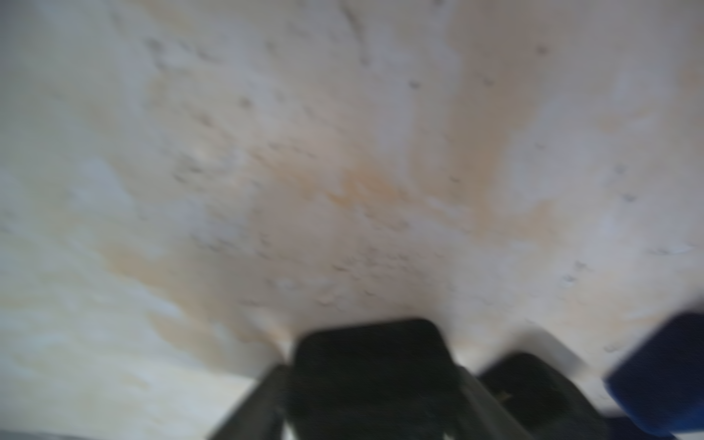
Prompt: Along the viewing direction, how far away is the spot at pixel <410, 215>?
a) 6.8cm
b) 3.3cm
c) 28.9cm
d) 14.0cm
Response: a) 6.8cm

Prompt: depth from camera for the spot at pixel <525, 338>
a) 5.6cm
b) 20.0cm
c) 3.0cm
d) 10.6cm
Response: d) 10.6cm

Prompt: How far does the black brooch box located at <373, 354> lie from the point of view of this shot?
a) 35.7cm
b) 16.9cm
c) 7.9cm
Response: c) 7.9cm

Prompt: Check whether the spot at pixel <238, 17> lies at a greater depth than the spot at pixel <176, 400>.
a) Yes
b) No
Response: b) No

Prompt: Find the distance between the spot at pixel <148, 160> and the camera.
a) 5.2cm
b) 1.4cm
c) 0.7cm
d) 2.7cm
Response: a) 5.2cm

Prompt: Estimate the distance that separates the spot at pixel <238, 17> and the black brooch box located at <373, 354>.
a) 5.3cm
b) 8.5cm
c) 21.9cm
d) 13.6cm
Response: b) 8.5cm

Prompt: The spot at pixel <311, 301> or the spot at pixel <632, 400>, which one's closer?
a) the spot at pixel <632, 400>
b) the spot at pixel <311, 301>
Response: b) the spot at pixel <311, 301>

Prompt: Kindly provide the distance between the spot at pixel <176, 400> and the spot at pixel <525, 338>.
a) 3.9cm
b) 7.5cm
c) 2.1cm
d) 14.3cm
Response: d) 14.3cm

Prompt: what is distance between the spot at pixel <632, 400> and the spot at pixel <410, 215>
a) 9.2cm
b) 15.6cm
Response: b) 15.6cm

